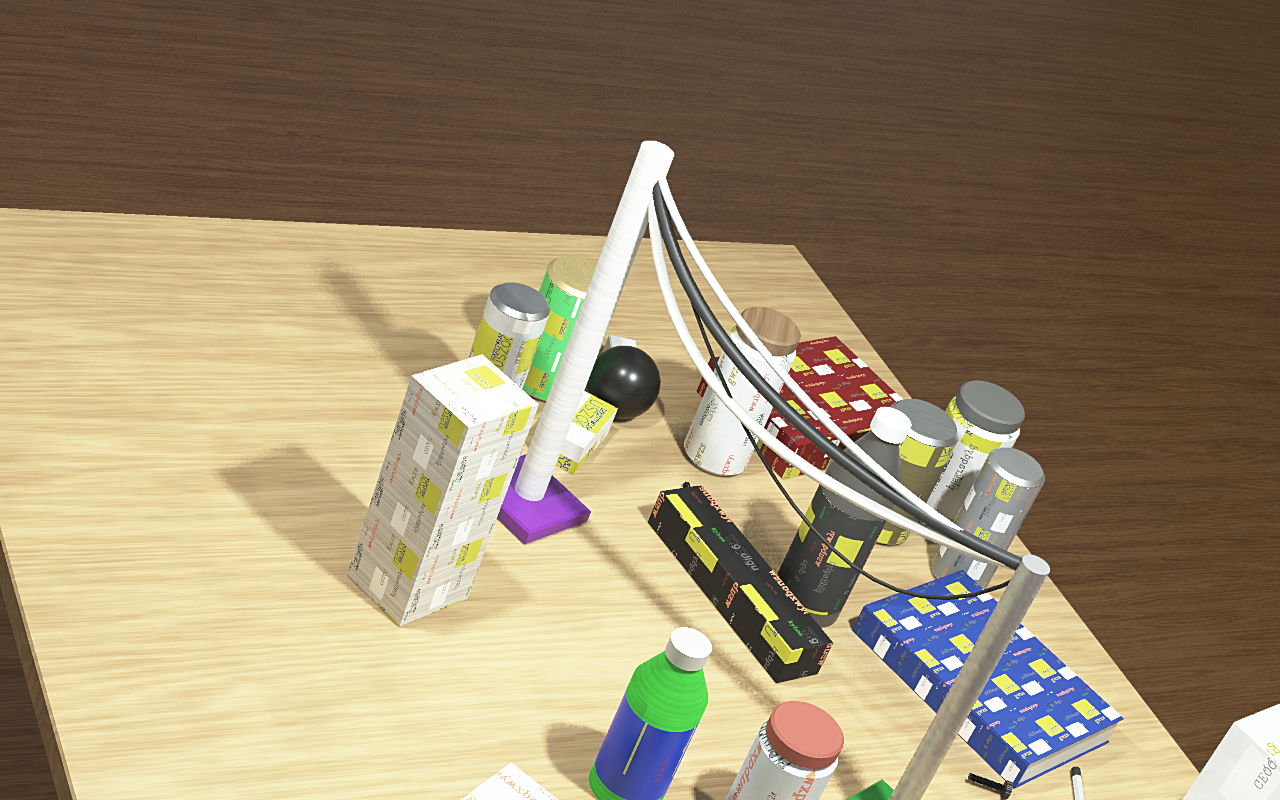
**Find the difference in distance from the camera, the spot at (732, 122) versus the jar at (713, 422). A rough figure will do.**
233 centimetres

**How much distance lies between the jar at (713, 422) and the book at (1020, 695), point to point? A rough figure will do.**
36 centimetres

**Which of the two, the spot at (394, 51) or the ball at (625, 380), is further from the camera?**
the spot at (394, 51)

**Distance, the spot at (394, 51) to the ball at (625, 380)? A rough figure will do.**
223 centimetres

**How far off is the book at (1020, 695) from whoever took this picture? A rough figure will do.**
174 centimetres

**distance camera the box at (740, 584)
A rough figure will do.**
172 centimetres

